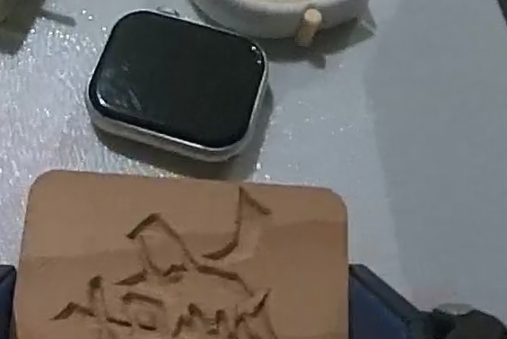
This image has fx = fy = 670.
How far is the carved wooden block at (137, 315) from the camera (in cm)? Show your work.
True size ≈ 7.1 cm
Opposite edges: (14, 308), (346, 329)
Size in pixels = √((346 - 14)² + (329 - 308)²) = 333 px
Depth = focal length · true size / size in pixels = 670 · 7.1 / 333 = 14.3 cm
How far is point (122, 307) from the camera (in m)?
0.136
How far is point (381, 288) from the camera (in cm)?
13.3
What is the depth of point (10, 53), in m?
0.193
